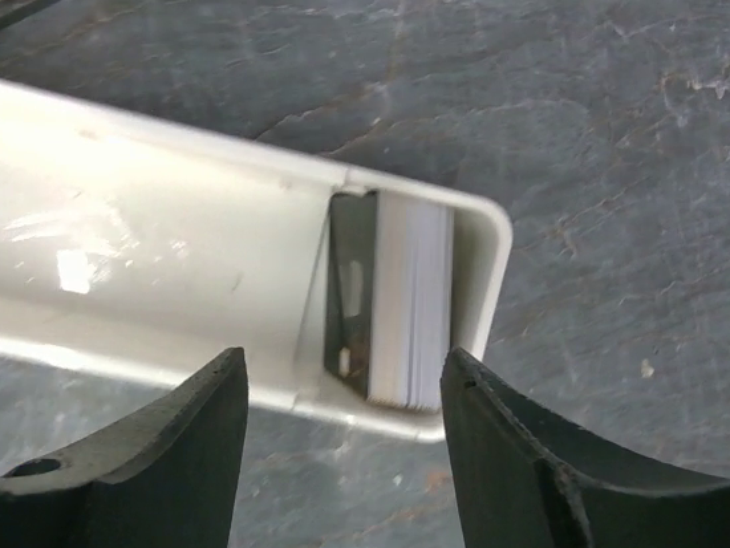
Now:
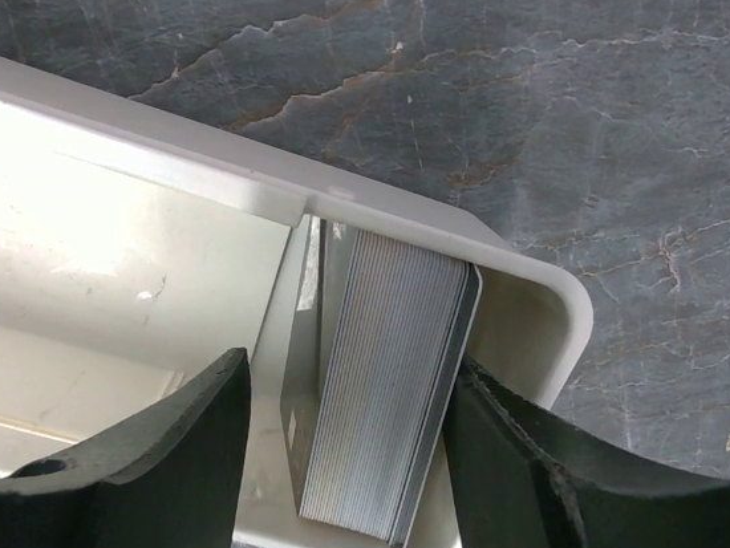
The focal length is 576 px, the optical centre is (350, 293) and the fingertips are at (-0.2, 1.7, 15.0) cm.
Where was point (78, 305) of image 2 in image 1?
[181, 301]
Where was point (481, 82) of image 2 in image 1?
[426, 136]
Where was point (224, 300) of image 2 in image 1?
[280, 285]
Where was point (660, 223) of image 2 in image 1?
[552, 212]
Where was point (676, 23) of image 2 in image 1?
[530, 95]
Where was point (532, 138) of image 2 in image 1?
[463, 166]
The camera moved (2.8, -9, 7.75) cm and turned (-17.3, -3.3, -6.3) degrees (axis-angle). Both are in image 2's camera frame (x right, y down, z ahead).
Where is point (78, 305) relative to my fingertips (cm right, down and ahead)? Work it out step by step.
In image 1: (181, 301)
Lens distortion: small
With the camera's turn undone = (181, 301) rotated by (17.3, 3.3, 6.3) degrees = (220, 106)
Parallax in y = 106 − 305 = -199 px
Pixels from centre = 106 − 293 = -187 px
Depth = (focal length × move down − pixels from centre × move ahead) / parallax = (576 × (-9) − (-187) × 7.75) / (-199) = (-5184 − (-1449.25)) / (-199) = -3734.75 / (-199) = 18.8 cm
Right of the camera = (x − centre x) × depth / focal length = (78 − 350) × 18.8 / 576 = -8.9 cm
Down from the camera = (y − centre y) × depth / focal length = (305 − 293) × 18.8 / 576 = 0.4 cm
From the fingertips = (right, down, depth) − fingertips = (-8.9, 0.4, 18.8) − (-0.2, 1.7, 15.0) = (-8.7, -1.3, 3.8) cm
Between the fingers? no
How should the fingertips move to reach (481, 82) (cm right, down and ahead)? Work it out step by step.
In image 1: (426, 136)
Lens distortion: small
With the camera's turn undone = (426, 136) rotated by (17.3, 3.3, 6.3) degrees = (504, -64)
Parallax in y = -64 − 82 = -146 px
Pixels from centre = -64 − 293 = -357 px
Depth = (focal length × move down − pixels from centre × move ahead) / parallax = (576 × (-9) − (-357) × 7.75) / (-146) = (-5184 − (-2766.75)) / (-146) = -2417.25 / (-146) = 16.6 cm
Right of the camera = (x − centre x) × depth / focal length = (481 − 350) × 16.6 / 576 = 3.8 cm
Down from the camera = (y − centre y) × depth / focal length = (82 − 293) × 16.6 / 576 = -6.1 cm
From the fingertips = (right, down, depth) − fingertips = (3.8, -6.1, 16.6) − (-0.2, 1.7, 15.0) = (4.0, -7.8, 1.6) cm
Between the fingers? no
